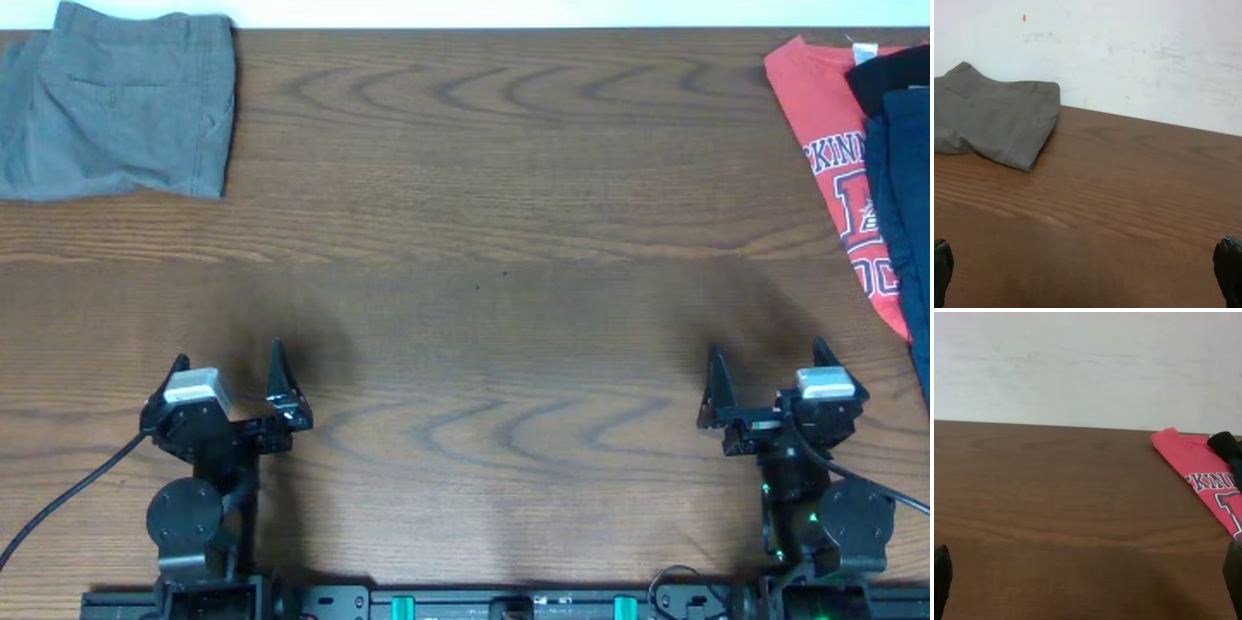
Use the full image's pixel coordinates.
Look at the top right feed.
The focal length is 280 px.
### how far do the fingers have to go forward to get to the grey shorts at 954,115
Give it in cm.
About 36.7 cm.

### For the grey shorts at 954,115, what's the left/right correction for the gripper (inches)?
Left 8.4 in.

